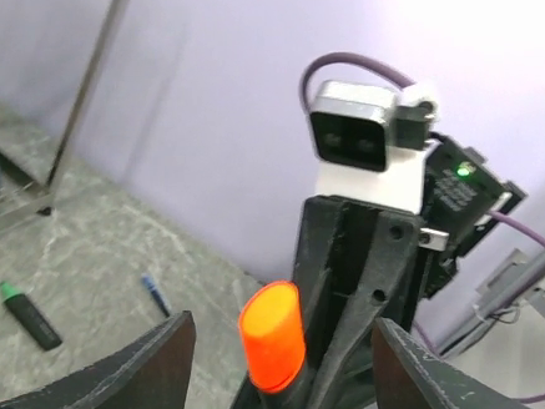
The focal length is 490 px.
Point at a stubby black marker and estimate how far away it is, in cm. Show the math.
Pixel: (20, 306)
Opposite edges: (0, 283), (56, 347)
Apparent size = √((56 − 0)² + (347 − 283)²) = 85 px
Actual size ≈ 9.9 cm
Distance from the camera = focal length × actual size ÷ apparent size = 490 × 9.9 ÷ 85 = 57.1 cm
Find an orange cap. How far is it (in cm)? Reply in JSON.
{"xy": [270, 322], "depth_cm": 16.7}
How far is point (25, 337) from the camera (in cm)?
53.0
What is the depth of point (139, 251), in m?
0.744
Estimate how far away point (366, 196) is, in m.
0.267
